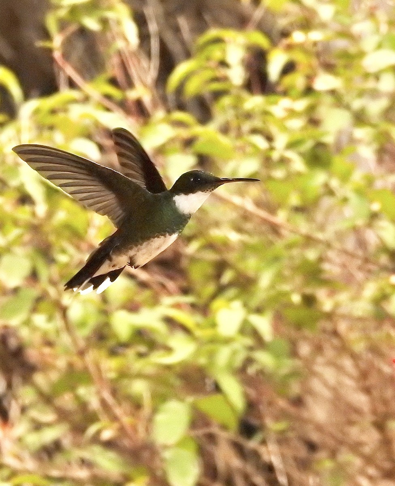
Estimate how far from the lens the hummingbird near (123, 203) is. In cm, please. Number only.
45.2
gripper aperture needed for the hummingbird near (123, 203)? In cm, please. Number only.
9.0
